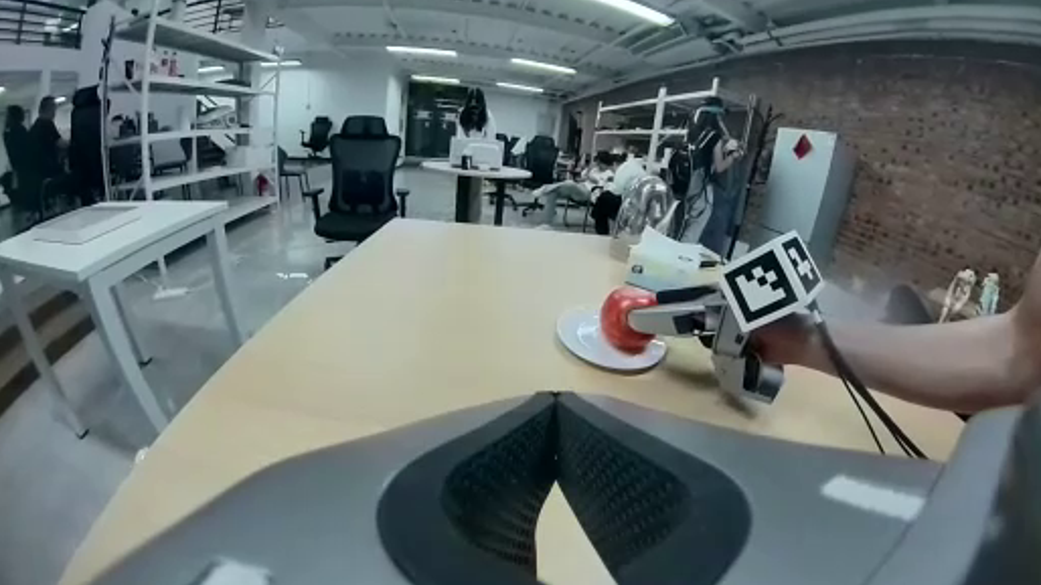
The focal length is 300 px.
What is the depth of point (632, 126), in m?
4.306
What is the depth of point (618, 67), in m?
4.555
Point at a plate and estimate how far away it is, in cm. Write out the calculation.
Location: (578, 326)
Endpoints: (558, 320), (655, 366)
Size in pixels = sqrt((655 - 558)^2 + (366 - 320)^2) = 107 px
True size ≈ 13.9 cm
Distance = focal length * true size / size in pixels = 300 * 13.9 / 107 = 39.0 cm
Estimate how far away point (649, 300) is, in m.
0.358
